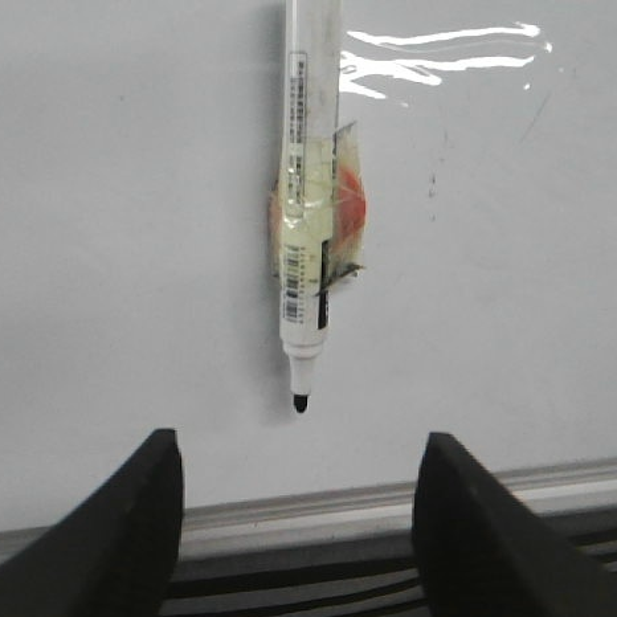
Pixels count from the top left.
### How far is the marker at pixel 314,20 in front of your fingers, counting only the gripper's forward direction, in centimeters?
9.4cm

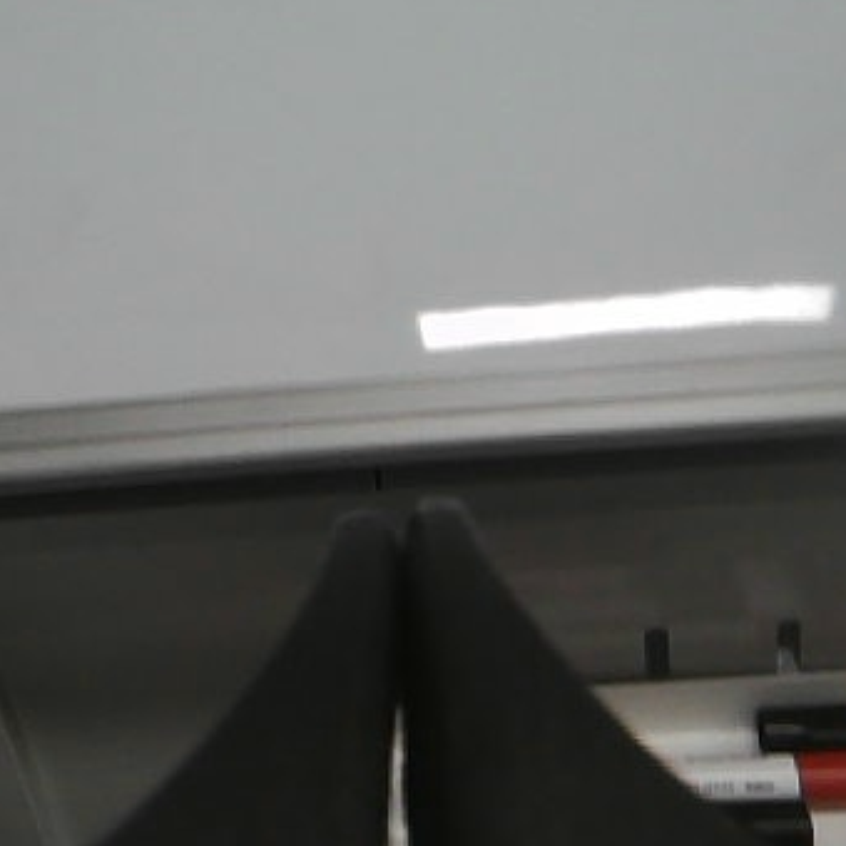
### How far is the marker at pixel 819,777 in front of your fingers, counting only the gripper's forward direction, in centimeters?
18.2cm

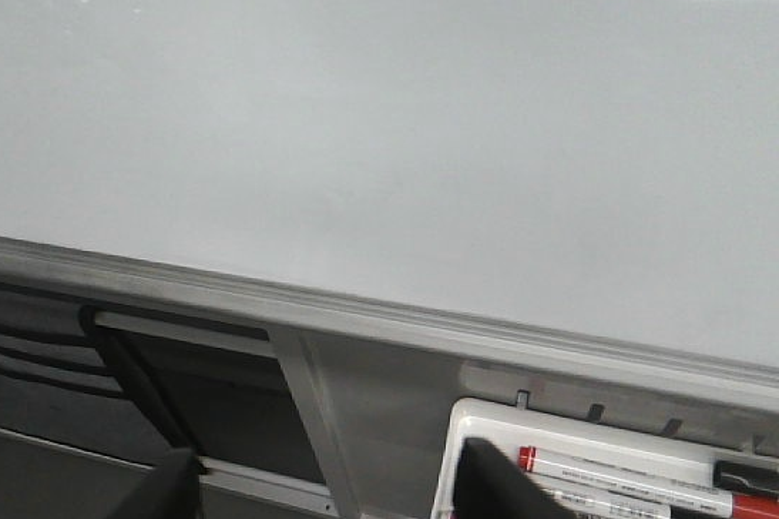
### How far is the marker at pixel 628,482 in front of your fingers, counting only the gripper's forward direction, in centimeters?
22.8cm

